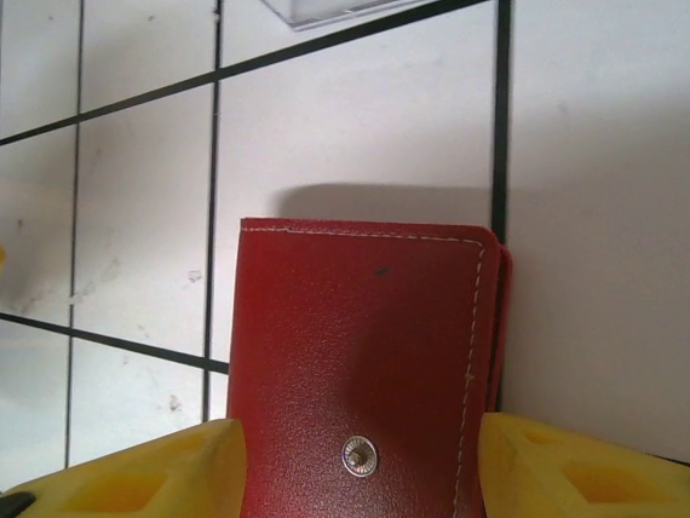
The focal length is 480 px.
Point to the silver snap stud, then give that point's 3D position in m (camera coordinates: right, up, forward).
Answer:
(358, 456), at (0.003, -0.042, 0.101)

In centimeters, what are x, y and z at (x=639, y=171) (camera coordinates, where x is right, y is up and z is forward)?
(5.7, 1.7, 9.1)

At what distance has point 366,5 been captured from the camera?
0.426ft

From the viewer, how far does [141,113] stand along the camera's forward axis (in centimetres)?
19.4

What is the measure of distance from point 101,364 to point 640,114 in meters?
0.213

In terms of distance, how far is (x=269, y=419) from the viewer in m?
0.113

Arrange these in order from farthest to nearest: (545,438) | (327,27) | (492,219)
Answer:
(327,27), (492,219), (545,438)

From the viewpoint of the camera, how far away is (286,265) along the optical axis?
4.47 inches

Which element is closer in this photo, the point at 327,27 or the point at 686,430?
the point at 686,430

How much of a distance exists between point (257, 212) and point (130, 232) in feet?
0.243

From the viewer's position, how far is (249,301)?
0.389 ft

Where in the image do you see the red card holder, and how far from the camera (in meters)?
(362, 333), 0.102 meters

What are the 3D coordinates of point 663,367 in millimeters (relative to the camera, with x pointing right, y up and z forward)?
(60, -20, 88)

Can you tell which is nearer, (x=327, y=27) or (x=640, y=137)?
(x=640, y=137)

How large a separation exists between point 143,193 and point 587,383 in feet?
0.554

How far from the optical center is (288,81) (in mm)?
146

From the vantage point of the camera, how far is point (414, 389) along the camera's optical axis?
0.313 feet

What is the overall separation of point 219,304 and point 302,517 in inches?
3.04

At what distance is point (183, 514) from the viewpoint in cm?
6.4
